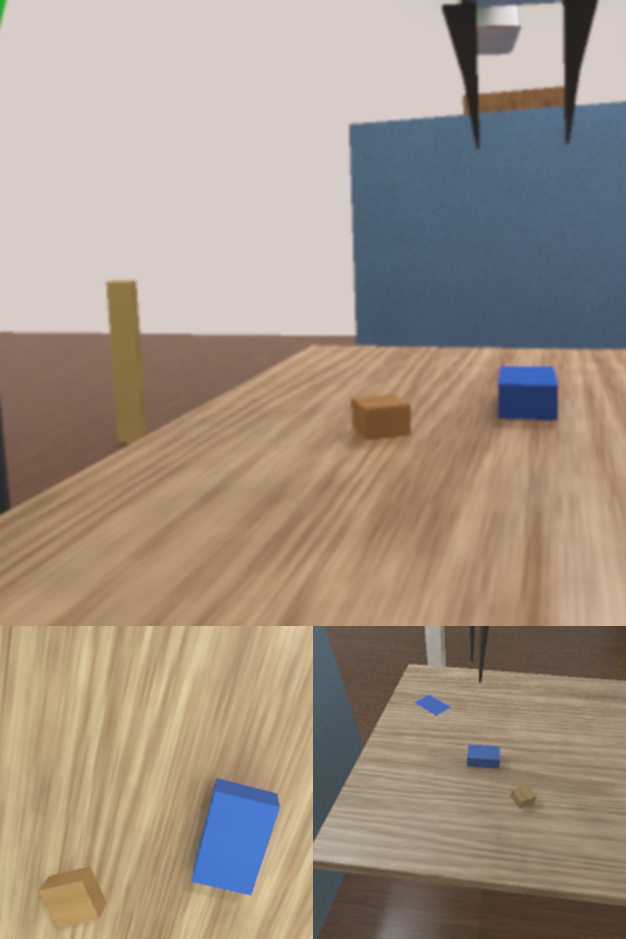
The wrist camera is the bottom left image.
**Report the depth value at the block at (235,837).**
Approximately 30.0 cm.

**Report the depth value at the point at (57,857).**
Approximately 35.7 cm.

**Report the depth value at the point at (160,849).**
Approximately 34.1 cm.

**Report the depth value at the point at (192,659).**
Approximately 29.6 cm.

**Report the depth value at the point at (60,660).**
Approximately 31.1 cm.

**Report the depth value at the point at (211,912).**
Approximately 35.2 cm.

